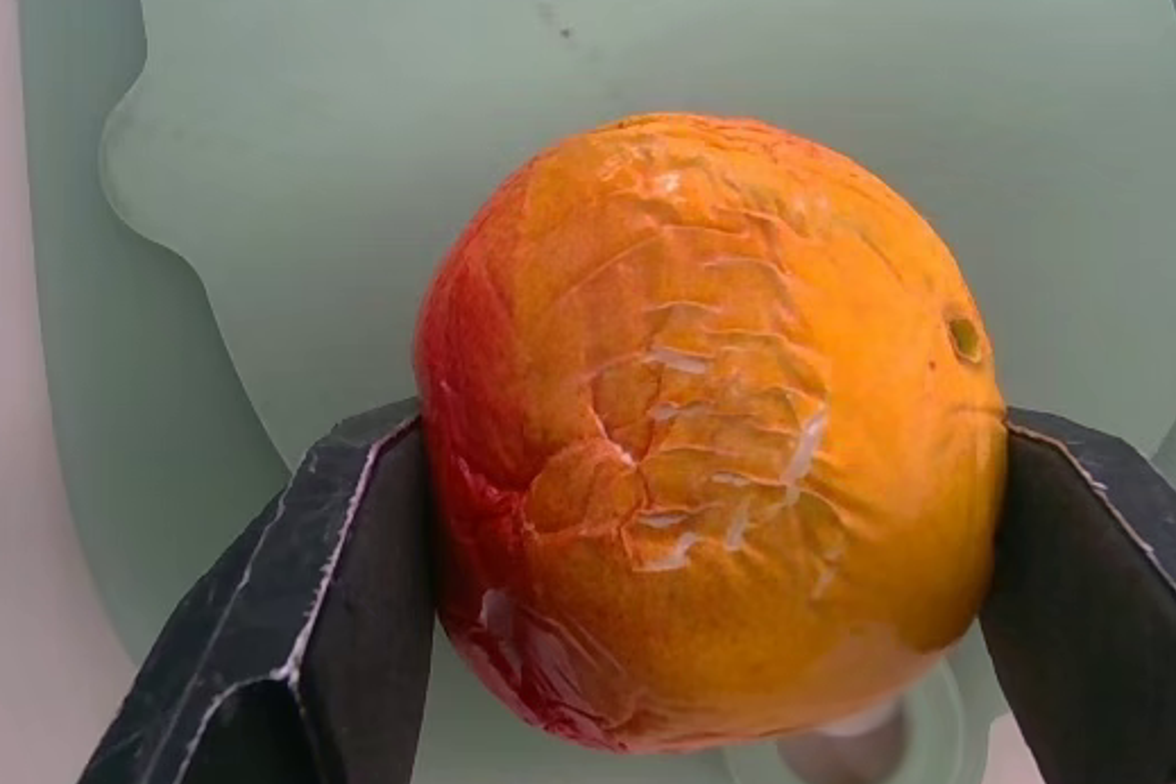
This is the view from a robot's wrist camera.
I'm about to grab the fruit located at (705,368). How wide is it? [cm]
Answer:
5.3cm
